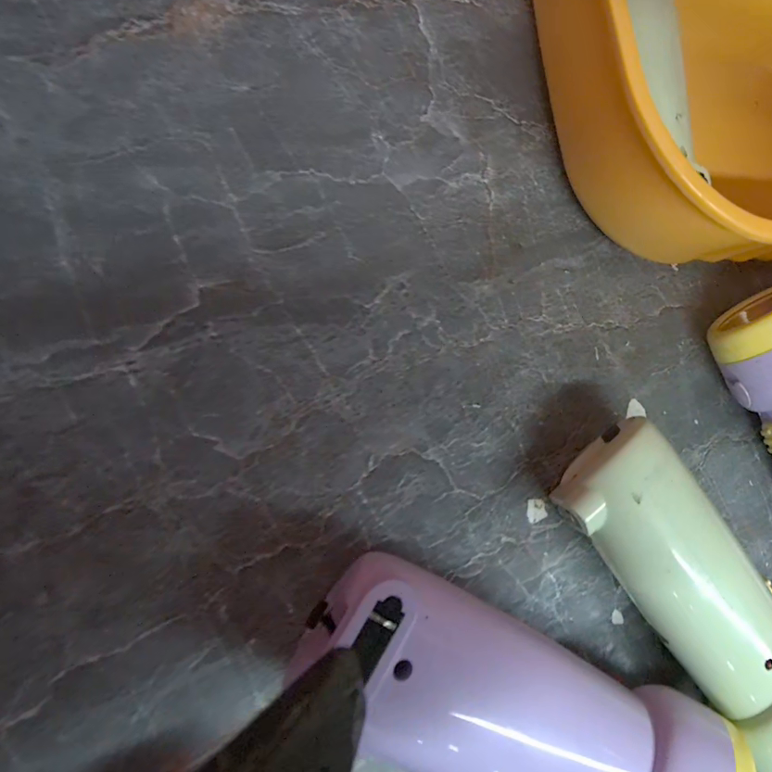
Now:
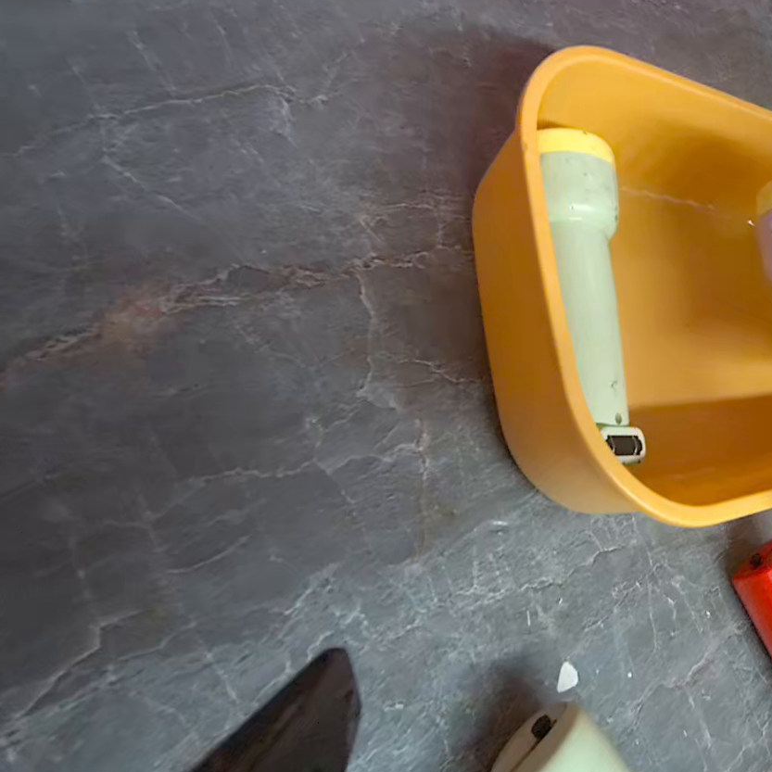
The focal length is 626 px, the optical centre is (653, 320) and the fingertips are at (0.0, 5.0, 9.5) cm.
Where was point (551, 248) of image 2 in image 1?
out of view
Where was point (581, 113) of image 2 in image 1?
out of view
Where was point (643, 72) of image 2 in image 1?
out of view
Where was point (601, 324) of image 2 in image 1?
[666, 54]
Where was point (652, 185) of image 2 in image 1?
out of view
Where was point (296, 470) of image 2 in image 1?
[366, 180]
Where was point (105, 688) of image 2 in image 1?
[207, 340]
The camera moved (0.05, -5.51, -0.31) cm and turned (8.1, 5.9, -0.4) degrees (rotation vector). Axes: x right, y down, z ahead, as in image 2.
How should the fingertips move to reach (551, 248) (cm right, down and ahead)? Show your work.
In image 1: out of view, so can't triangulate
Depth ~ 18.8 cm
Right of the camera ~ -3.1 cm
Down from the camera ~ -2.0 cm
Offset = (right, down, depth) - fingertips = (-3.1, -2.0, 18.8) - (0.0, 5.0, 9.5) = (-3.1, -7.0, 9.3) cm
Between the fingers? no
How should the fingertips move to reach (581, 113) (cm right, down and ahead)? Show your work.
In image 1: out of view, so can't triangulate
Depth ~ 25.4 cm
Right of the camera ~ -2.9 cm
Down from the camera ~ -7.9 cm
Offset = (right, down, depth) - fingertips = (-2.9, -7.9, 25.4) - (0.0, 5.0, 9.5) = (-2.9, -12.9, 15.9) cm
Between the fingers? no
